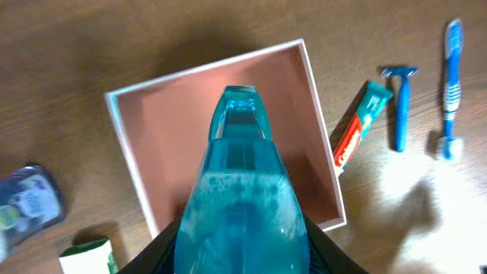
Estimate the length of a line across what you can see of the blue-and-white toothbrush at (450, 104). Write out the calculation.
Physical size ≈ 18.8 cm
Edges: (450, 22), (450, 160)
Apparent size = 160 − 22 = 138 px
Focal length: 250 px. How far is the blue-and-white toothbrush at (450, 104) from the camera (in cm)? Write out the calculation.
Depth = focal length × physical size / apparent size = 250 × 18.8 / 138 = 34.1 cm
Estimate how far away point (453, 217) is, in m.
0.362
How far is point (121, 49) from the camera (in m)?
0.315
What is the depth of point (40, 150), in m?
0.322
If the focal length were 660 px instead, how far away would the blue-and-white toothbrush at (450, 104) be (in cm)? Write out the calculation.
Depth = focal length × physical size / apparent size = 660 × 18.8 / 138 = 89.9 cm
